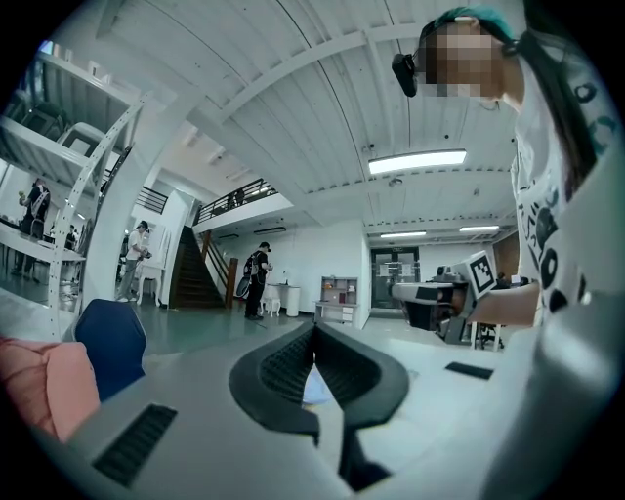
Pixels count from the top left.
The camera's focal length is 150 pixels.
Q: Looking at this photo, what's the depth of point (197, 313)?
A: 229 cm
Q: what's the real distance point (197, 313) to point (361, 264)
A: 369 cm
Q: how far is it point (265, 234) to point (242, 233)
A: 105 cm
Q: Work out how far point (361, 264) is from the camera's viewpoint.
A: 343 cm
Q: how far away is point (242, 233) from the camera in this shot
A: 514 cm
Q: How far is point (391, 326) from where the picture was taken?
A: 369 cm
